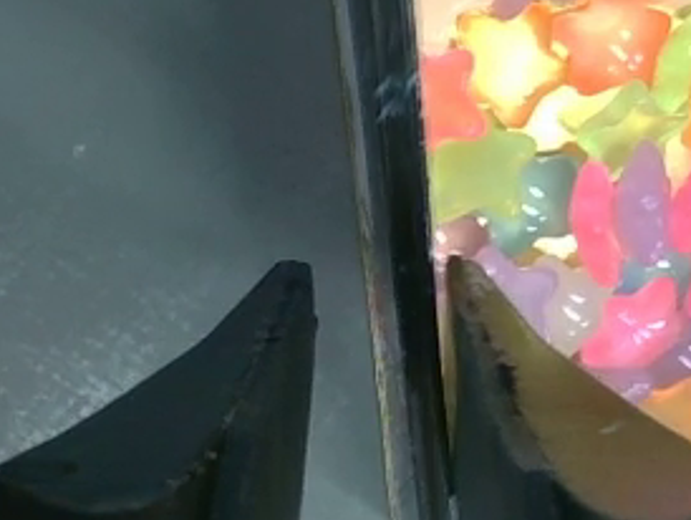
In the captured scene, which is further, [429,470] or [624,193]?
[624,193]

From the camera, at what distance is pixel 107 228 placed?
176 millimetres

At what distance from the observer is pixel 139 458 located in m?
0.079

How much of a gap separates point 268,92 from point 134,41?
0.024 m

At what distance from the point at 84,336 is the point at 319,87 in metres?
0.062

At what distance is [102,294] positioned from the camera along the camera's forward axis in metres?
0.180

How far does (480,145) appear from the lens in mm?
162

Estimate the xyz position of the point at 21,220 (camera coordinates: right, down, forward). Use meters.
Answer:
(-0.056, -0.007, 0.173)

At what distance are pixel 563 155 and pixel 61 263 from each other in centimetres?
9.0

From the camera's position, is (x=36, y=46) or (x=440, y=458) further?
(x=36, y=46)

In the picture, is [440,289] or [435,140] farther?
[435,140]

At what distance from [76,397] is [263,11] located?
3.11 inches

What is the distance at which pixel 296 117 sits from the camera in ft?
0.574

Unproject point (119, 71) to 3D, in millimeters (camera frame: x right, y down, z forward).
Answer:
(-39, -32, 167)

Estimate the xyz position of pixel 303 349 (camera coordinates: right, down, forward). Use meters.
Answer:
(-0.004, 0.009, 0.108)

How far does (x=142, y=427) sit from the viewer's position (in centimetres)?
8.7

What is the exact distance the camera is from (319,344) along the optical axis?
191 millimetres

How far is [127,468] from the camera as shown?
76 mm

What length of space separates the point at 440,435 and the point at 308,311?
0.92 inches

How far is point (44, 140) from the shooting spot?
169 mm

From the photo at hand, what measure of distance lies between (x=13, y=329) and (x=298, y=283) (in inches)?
2.79
